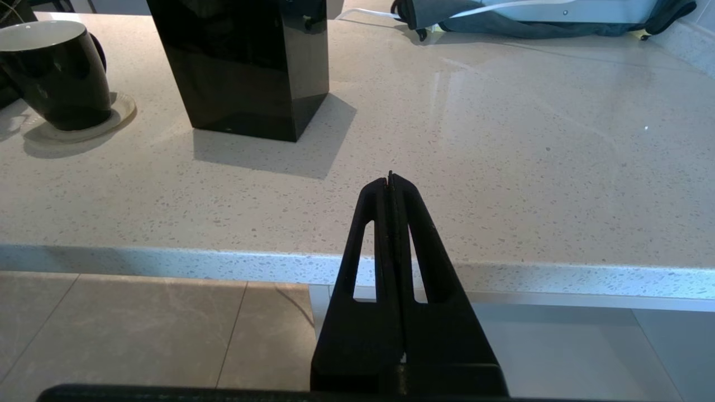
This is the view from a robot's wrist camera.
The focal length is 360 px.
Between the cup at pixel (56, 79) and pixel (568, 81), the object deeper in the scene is pixel (568, 81).
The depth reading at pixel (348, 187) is 13.3 in.
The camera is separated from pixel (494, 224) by 12.0 in.
